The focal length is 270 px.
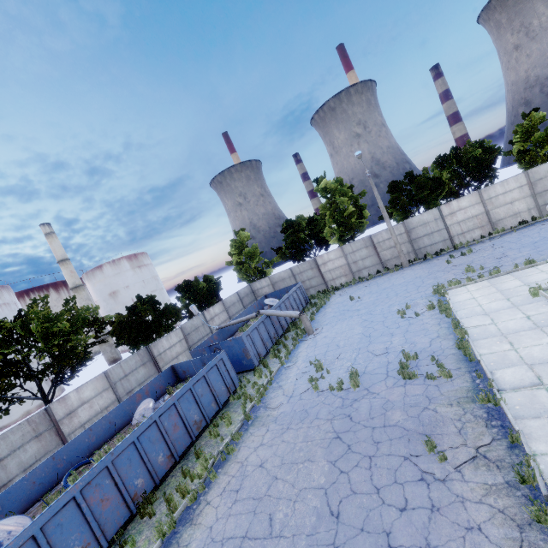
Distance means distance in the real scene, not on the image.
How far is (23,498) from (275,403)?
31.4ft

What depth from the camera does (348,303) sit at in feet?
69.2

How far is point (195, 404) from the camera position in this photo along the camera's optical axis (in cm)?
1211

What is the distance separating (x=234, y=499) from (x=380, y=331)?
9.74 m

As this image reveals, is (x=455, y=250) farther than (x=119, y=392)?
Yes

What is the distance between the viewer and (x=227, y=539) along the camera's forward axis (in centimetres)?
681

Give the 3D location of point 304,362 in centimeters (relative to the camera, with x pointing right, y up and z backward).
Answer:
(161, -470, -1452)

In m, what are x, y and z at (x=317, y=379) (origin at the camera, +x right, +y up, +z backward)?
(1.89, -4.62, -11.96)

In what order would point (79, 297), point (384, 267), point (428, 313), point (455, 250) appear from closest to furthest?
point (428, 313) < point (455, 250) < point (384, 267) < point (79, 297)

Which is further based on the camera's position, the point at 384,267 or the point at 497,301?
the point at 384,267

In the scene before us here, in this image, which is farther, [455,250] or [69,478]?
[455,250]

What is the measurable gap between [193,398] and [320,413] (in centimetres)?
571

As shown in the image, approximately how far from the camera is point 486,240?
21.0 meters

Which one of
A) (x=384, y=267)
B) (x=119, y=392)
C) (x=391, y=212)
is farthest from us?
(x=391, y=212)

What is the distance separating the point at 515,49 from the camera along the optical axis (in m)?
75.1

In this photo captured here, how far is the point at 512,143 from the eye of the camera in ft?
80.9

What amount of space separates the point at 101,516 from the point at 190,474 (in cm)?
261

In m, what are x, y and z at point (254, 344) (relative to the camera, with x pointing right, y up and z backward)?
(-1.19, -4.36, -16.92)

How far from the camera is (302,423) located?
980 cm

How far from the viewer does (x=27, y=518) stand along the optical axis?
8242mm

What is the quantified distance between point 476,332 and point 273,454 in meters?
8.71

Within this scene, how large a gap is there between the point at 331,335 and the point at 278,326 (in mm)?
4819

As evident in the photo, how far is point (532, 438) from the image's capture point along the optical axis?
19.5 feet
